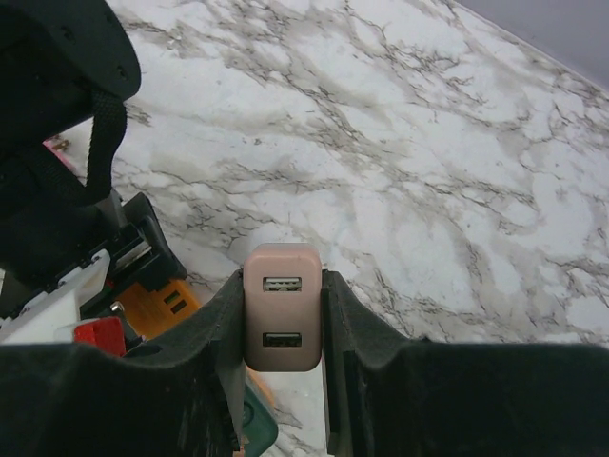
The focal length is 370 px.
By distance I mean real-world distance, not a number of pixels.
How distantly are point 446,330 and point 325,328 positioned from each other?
0.277m

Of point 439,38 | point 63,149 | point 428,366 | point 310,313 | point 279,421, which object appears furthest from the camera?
point 439,38

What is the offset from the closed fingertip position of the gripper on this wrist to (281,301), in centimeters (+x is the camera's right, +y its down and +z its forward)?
(-0.3, 0.3, -2.9)

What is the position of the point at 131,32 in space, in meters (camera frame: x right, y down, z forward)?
(-0.179, -0.202, 0.376)

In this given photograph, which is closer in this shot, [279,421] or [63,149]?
[279,421]

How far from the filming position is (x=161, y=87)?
0.368m

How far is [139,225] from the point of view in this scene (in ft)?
0.758

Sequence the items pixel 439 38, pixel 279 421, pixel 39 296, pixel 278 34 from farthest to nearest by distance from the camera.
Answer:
pixel 439 38
pixel 278 34
pixel 279 421
pixel 39 296

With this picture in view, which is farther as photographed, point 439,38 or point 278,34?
point 439,38

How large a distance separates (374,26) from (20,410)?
0.478m

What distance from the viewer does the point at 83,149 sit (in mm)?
342

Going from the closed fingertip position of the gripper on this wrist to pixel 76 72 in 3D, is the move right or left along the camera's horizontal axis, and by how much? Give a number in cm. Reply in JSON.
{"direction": "left", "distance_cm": 7.7}

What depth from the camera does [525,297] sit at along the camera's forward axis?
1.243 feet

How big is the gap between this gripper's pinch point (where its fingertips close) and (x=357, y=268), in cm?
21.6

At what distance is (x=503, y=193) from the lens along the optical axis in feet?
1.320

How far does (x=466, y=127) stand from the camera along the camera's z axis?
414 mm

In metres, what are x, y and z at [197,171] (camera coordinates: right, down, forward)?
(-0.104, -0.056, 0.354)

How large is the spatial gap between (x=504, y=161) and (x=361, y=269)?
21.1 centimetres

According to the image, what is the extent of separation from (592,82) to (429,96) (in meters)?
0.226

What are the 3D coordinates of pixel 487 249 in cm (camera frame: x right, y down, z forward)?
(18.6, 1.9, 38.4)

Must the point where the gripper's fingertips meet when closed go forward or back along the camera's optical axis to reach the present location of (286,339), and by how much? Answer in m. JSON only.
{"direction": "back", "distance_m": 0.027}

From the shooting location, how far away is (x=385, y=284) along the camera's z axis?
1.177ft

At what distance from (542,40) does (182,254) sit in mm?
492

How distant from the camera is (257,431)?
233 mm

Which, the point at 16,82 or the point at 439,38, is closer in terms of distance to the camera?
the point at 16,82

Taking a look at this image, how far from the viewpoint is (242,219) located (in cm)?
35.1

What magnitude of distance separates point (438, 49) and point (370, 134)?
0.147 meters
